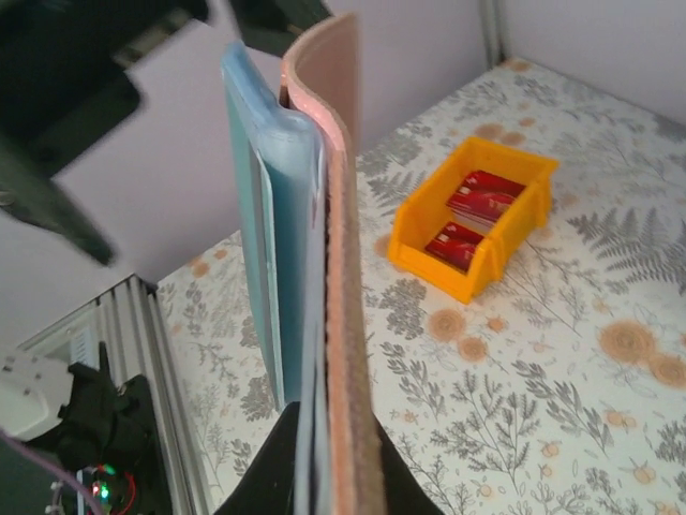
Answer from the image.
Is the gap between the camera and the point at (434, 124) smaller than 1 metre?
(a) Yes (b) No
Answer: (a)
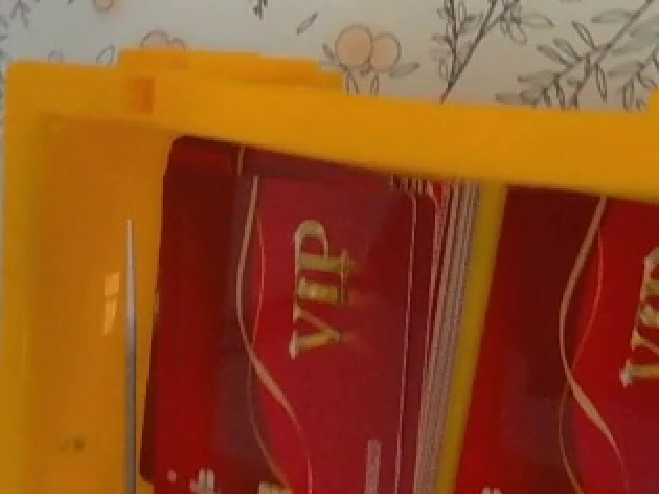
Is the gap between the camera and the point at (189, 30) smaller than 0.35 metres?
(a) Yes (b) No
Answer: (a)
